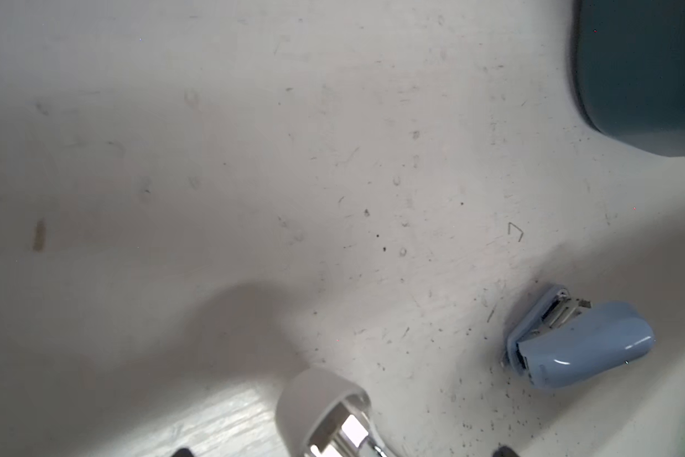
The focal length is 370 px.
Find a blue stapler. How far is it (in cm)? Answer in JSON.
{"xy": [570, 339], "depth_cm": 17.8}
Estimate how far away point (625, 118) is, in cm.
20.3
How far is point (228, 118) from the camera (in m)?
0.122
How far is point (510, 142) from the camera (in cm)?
19.1
